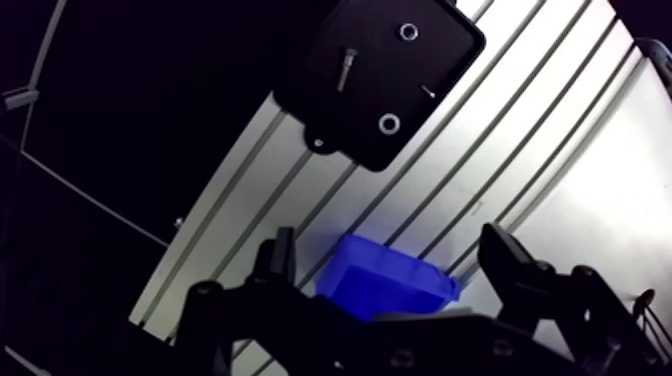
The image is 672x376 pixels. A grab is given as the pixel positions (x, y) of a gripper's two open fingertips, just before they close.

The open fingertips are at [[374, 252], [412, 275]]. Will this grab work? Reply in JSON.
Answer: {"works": false, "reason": "too_narrow"}

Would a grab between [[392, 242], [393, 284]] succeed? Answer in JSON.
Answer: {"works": true}

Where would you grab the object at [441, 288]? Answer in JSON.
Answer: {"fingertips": [[393, 284], [394, 242]]}

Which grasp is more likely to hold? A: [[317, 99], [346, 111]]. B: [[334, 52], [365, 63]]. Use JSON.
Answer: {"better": "B", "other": "misses"}

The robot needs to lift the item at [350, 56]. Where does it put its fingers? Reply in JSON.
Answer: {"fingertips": [[330, 63], [359, 75]]}

